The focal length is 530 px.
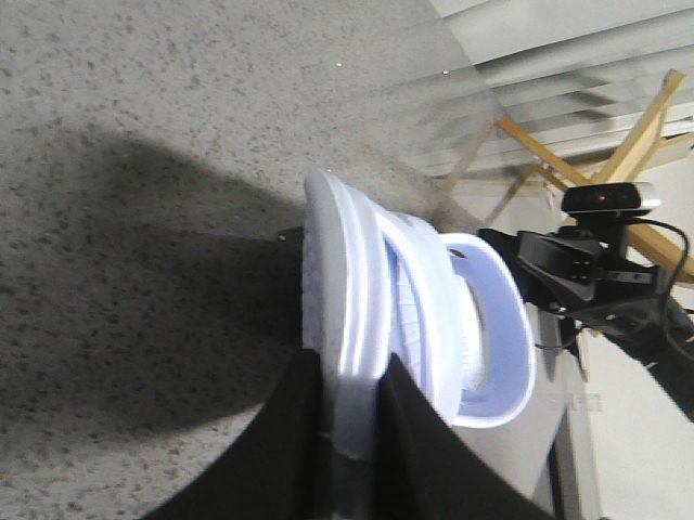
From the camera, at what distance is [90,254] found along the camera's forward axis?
0.572ft

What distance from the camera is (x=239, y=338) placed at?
237mm

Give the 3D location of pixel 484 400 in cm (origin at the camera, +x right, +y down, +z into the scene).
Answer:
(6.3, 7.5, 24.8)

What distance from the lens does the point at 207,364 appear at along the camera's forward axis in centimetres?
21.8

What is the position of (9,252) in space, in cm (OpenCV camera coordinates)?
(-9.5, 0.4, 15.1)

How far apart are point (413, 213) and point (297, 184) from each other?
0.647 ft

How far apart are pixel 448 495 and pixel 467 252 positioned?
19.1cm

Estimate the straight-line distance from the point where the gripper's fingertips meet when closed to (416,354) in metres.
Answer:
0.033

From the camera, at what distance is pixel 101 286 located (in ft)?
0.580

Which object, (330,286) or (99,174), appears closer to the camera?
(330,286)

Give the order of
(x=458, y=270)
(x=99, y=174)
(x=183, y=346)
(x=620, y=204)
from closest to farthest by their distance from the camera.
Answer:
(x=99, y=174) → (x=183, y=346) → (x=458, y=270) → (x=620, y=204)

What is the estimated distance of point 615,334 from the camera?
463 millimetres

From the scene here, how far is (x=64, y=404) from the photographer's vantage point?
161mm

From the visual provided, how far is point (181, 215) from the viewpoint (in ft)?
0.700

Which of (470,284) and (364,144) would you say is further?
(364,144)

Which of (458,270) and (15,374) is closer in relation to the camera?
(15,374)

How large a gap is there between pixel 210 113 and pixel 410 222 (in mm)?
120

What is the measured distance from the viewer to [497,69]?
821mm

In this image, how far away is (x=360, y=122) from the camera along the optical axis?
388 millimetres

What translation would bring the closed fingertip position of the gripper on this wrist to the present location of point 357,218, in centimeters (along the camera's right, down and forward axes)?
(0.3, -3.8, 1.1)

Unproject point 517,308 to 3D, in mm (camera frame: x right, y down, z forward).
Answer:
(82, 34, 258)

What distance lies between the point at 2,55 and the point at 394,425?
0.500ft

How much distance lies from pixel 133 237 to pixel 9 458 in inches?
3.02

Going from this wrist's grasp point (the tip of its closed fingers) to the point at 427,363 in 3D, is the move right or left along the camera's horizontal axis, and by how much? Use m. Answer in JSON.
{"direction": "right", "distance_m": 0.021}

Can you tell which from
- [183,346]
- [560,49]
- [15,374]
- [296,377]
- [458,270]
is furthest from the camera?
[560,49]

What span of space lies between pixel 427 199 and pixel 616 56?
509mm

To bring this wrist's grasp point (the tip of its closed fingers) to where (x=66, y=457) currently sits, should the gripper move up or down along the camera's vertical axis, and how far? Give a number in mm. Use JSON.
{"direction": "down", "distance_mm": 32}
